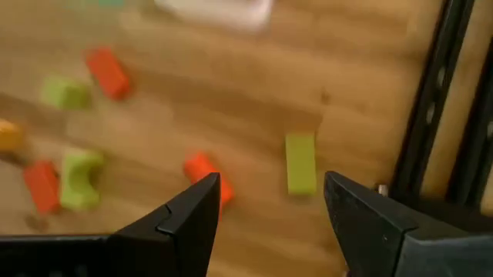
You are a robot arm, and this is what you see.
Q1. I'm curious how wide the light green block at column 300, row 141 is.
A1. In reality, the light green block at column 300, row 141 is 3.0 centimetres wide.

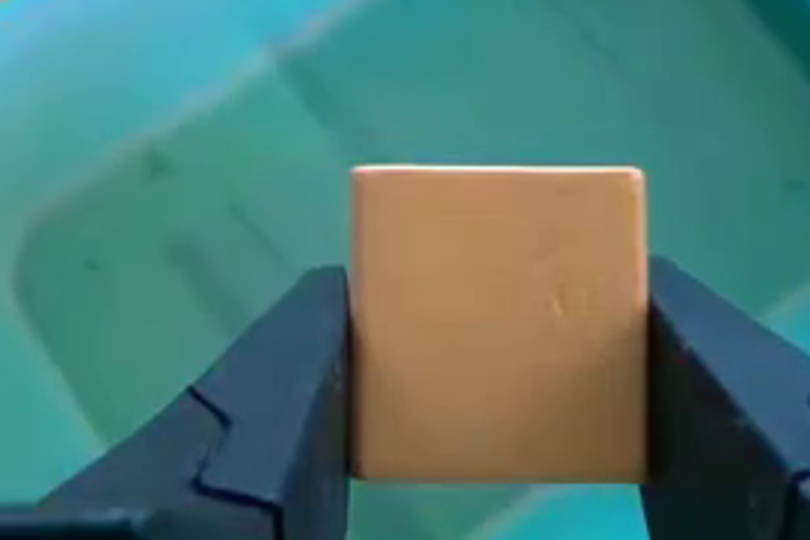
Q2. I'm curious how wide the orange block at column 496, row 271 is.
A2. In reality, the orange block at column 496, row 271 is 2.8 centimetres wide.

